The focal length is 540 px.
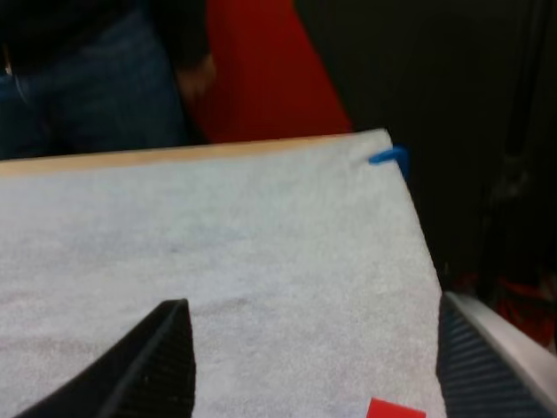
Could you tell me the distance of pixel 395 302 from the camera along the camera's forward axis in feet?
1.813

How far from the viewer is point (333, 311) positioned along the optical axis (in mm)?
550

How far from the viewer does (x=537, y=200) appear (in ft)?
3.948

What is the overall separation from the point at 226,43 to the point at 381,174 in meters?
0.445

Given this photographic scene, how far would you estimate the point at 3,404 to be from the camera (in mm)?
495

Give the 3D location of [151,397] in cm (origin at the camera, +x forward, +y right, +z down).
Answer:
(9.2, -2.2, 3.2)

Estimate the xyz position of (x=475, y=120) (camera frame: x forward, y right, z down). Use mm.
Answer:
(1123, 408, -184)

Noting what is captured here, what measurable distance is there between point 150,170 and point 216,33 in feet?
1.143

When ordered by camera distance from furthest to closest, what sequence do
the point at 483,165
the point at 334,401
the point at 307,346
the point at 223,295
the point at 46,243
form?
the point at 483,165 > the point at 46,243 > the point at 223,295 > the point at 307,346 > the point at 334,401

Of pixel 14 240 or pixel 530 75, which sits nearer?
pixel 14 240

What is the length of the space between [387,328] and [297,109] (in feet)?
2.177

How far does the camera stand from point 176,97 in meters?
0.974

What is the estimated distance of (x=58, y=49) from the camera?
808 mm

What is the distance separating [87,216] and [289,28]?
0.525m

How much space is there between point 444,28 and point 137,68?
1.834ft

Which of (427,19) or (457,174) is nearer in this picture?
(427,19)

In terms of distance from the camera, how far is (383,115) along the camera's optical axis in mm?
1117

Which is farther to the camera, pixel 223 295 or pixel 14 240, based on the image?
pixel 14 240

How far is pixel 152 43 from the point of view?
2.918 ft

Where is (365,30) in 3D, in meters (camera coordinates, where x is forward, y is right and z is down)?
(1.009, 0.162, -0.330)

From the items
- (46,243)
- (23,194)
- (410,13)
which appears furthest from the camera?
(410,13)

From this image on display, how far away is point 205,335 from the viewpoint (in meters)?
0.537

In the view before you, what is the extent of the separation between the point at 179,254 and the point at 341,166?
26.0cm
